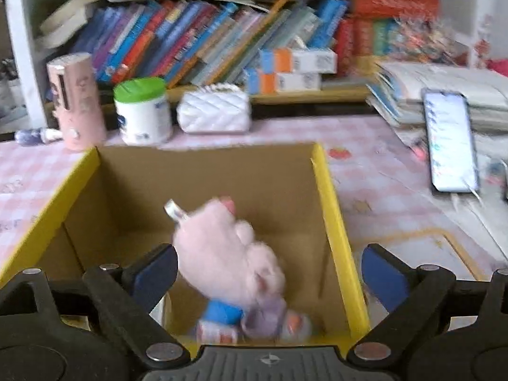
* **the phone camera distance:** 44 cm.
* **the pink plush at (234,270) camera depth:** 28 cm.
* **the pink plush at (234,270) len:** 10 cm.
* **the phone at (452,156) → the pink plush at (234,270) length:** 34 cm.
